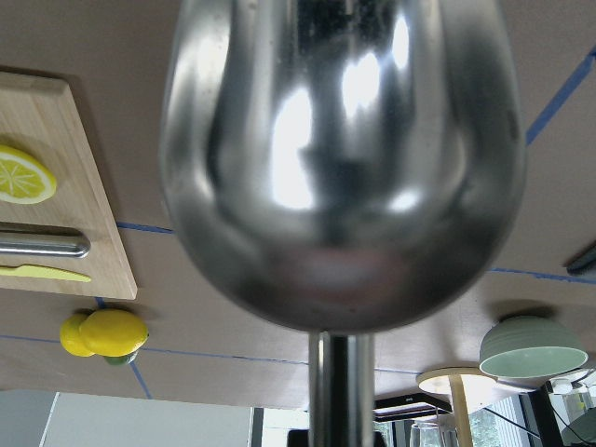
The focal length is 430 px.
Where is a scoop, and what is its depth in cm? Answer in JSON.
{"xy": [342, 157], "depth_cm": 7.9}
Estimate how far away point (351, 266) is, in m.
0.087
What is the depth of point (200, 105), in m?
0.089
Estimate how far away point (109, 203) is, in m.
0.414
